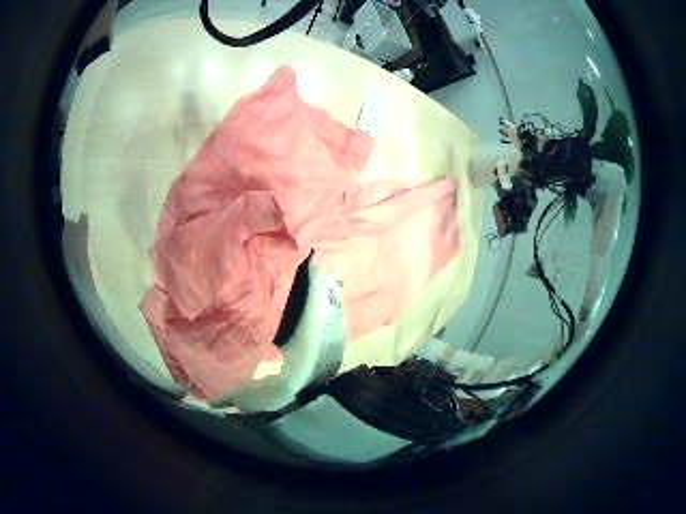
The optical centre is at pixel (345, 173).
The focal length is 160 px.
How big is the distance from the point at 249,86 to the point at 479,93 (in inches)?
53.76

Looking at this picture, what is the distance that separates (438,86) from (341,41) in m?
0.89

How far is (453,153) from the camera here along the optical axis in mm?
386

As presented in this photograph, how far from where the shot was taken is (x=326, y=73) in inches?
7.70

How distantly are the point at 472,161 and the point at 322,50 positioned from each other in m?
0.56

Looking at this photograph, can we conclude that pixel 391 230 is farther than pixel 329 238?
Yes

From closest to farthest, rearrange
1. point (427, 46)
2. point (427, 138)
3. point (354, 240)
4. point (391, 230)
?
point (354, 240)
point (391, 230)
point (427, 138)
point (427, 46)

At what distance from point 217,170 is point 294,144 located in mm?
73

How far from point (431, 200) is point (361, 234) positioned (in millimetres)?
175

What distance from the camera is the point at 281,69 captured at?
14.3 cm

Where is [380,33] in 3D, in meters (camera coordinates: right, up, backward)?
(0.220, 0.887, -0.803)

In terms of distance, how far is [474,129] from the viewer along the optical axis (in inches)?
36.37

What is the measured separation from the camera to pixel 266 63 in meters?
0.15

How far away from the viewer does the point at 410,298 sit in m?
0.27

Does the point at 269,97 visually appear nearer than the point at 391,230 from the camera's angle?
Yes

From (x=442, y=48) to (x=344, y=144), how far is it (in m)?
1.12

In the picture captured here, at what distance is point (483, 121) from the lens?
86.4 centimetres

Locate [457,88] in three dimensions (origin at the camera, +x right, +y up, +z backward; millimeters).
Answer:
(870, 658, -1006)

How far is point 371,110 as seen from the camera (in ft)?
0.77

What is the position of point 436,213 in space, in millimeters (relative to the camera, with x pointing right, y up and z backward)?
(196, -86, -318)

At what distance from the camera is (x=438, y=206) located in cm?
32.4

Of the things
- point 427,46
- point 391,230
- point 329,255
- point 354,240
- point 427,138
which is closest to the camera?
point 329,255

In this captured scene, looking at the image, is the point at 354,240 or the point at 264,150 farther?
the point at 354,240
